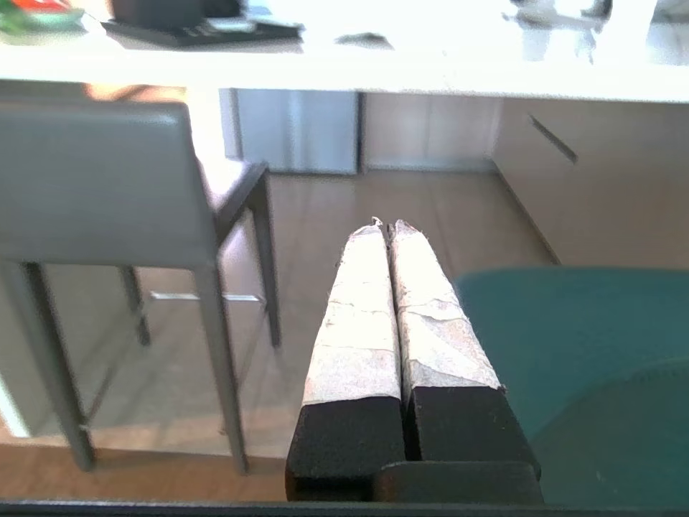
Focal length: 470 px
### Which is further into the scene, the point at (x=290, y=179) or the point at (x=574, y=175)?
The point at (x=290, y=179) sits farther back.

### depth of the point at (x=89, y=29) relative to the point at (x=378, y=441), how much more
Close to 0.74 m.

### How do the point at (x=39, y=466) and the point at (x=169, y=352) compare, which is closer to the camera?
That would be the point at (x=39, y=466).

### Say whether the point at (x=189, y=333) is located less than 0.7 m from the camera that shot this.
no

### what is distance between the point at (x=574, y=175) and the point at (x=189, y=333)
roughly 1.34 m

